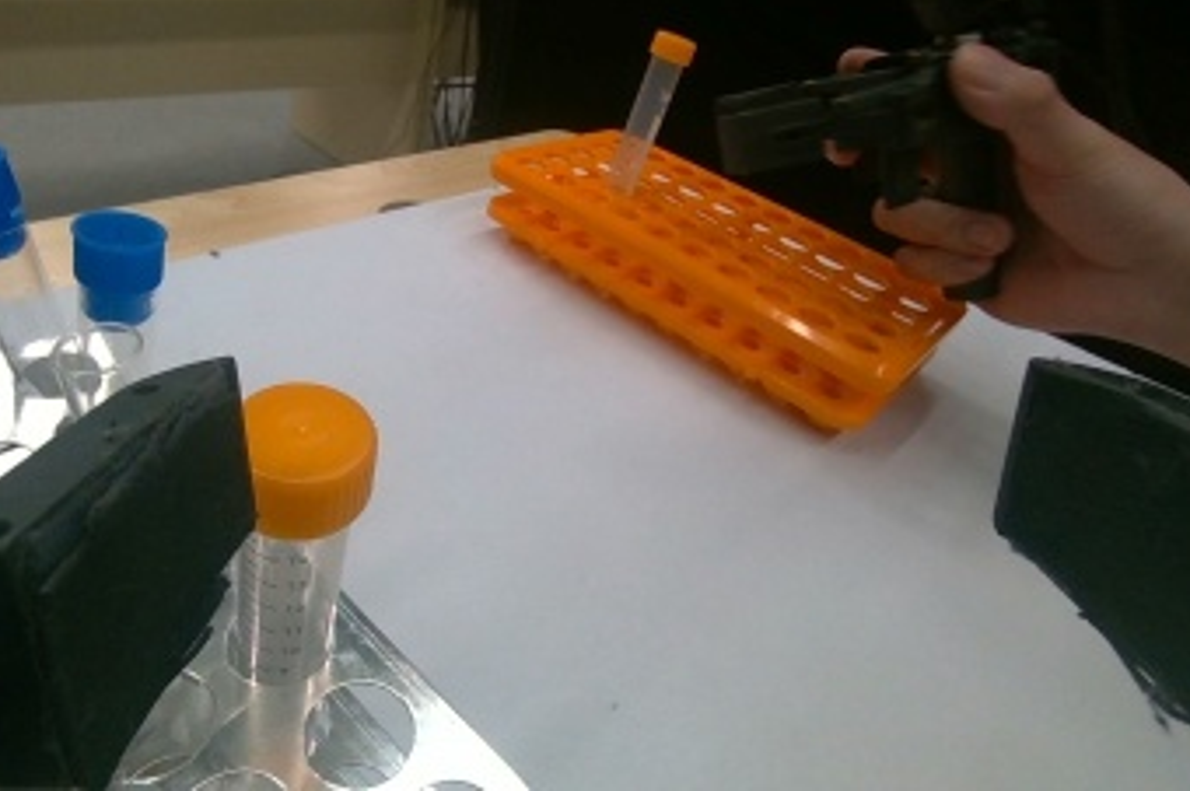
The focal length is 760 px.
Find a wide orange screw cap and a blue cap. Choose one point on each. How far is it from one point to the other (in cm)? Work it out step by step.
Wide orange screw cap: pixel (309, 428), depth ≈ 10.8 cm
Blue cap: pixel (117, 236), depth ≈ 14.5 cm
Difference in the image plane ≈ 5.9 cm
Depth difference = 14.5 - 10.8 = 3.7 cm
Total distance = sqrt(difference in the image plane^2 + depth difference^2) = sqrt(5.9^2 + 3.7^2) = 7.0 cm
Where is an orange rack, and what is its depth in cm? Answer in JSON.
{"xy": [792, 306], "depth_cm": 34.8}
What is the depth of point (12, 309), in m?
0.17
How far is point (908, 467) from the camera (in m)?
0.35
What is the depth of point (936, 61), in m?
0.31
